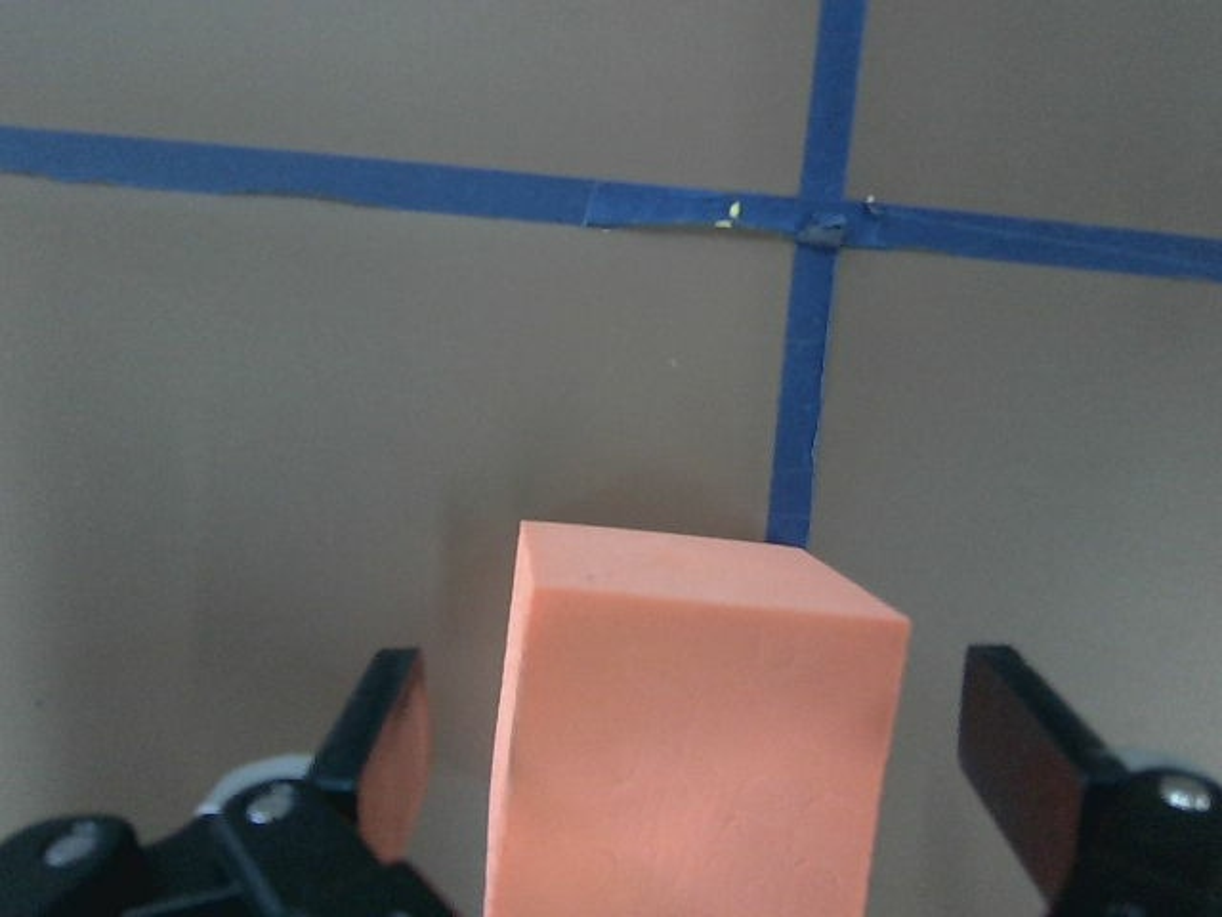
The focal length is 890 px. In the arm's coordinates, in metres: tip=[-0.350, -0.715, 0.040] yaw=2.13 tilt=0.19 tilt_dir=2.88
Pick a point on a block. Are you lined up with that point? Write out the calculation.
Block: at (690, 736)
Where the gripper would land: (691, 672)
Offset right in the picture: about -0.004 m
Offset up in the picture: about -0.002 m
Picture right, in the arm's axes = (cos(yaw), sin(yaw)) = (cos(2.13), sin(2.13)) = (-0.531, 0.848)
Picture up, in the arm's axes = (-sin(yaw), cos(yaw)) = (-0.848, -0.531)
Move = offset right * picture right + offset up * picture up = -0.004 * (-0.531, 0.848) + (-0.002) * (-0.848, -0.531) = (0.004, -0.002) m
Goal = tip + move = (-0.350, -0.715) + (0.004, -0.002) = (-0.346, -0.717) m
Distance to move = sqrt(0.004^2 + (-0.002)^2) = 0.004 m
Lined up (within 0.02 m)? 0.004 < 0.02, so yes
